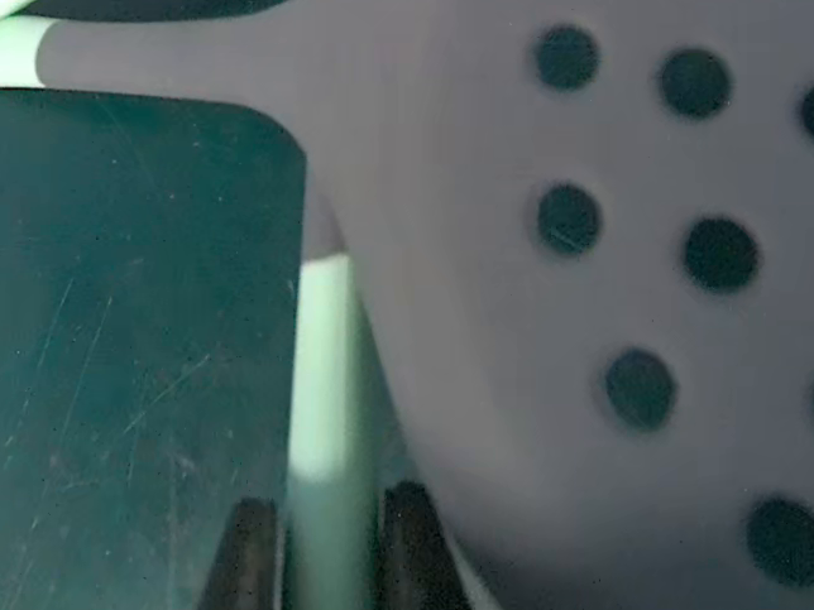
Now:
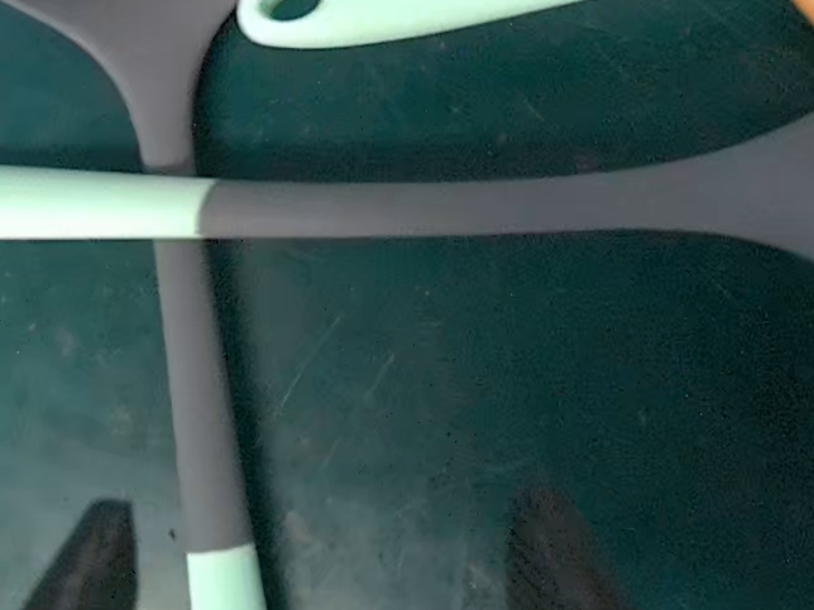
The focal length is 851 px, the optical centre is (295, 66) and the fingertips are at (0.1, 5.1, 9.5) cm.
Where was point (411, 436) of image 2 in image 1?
[130, 361]
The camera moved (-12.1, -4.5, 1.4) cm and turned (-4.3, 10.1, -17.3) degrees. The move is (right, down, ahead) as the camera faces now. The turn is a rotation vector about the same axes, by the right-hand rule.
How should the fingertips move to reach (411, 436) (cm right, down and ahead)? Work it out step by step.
Match in image 1: (130, 361)
Lens distortion: small
Corrected for the turn = (130, 361) rotated by (4.3, -10.1, 17.3) degrees = (-101, 220)
Disparity in x = -101 - 411 = -512 px
Pixels from centre = -101 - 295 = -396 px
Depth = (focal length · move right - pixels from centre · move ahead) / disparity = (851 · (-12.1) - (-396) · 1.4) / (-512) = (-10297.1 - (-554.4)) / (-512) = -9742.7 / (-512) = 19.0 cm
Right of the camera ≈ 2.6 cm
Down from the camera ≈ 7.7 cm
From the fingertips = (right, down, depth) - fingertips = (2.6, 7.7, 19.0) - (0.1, 5.1, 9.5) = (2.5, 2.6, 9.5) cm
Between the fingers? no
